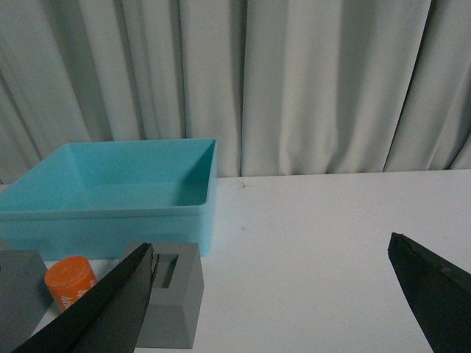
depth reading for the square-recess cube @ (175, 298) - 11.6 inches
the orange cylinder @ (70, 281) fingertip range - 11.9 inches
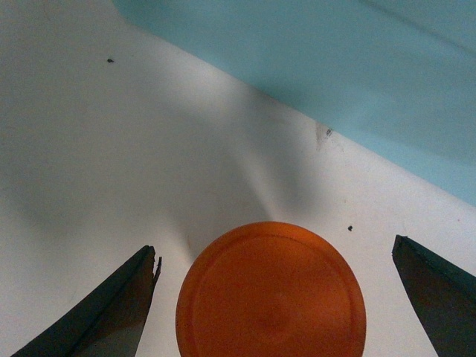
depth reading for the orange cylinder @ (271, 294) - 2.9 inches
